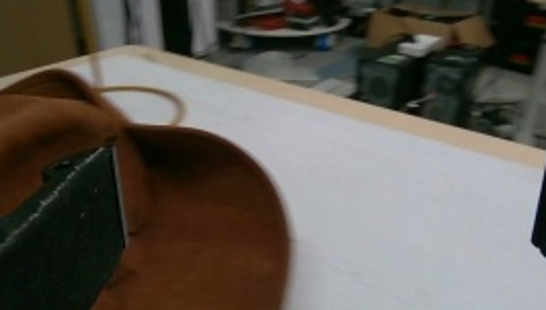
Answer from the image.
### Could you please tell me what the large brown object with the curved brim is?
It is a brown hat.

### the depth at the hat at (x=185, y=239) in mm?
The hat at (x=185, y=239) sits 273 mm from the camera.

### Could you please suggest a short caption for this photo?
Tabletop in a cluttered workspace

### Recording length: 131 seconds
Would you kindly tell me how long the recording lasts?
131 seconds

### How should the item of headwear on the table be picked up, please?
Gently, without crushing its shape

